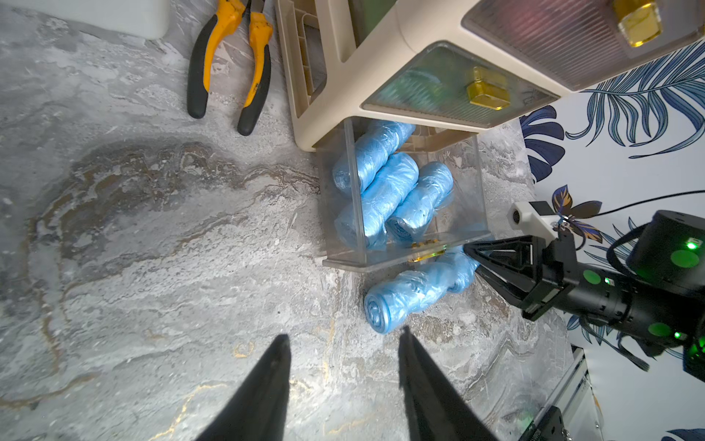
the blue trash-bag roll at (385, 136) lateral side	right
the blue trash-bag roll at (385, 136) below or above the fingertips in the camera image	above
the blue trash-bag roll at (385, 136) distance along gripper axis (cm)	17.8
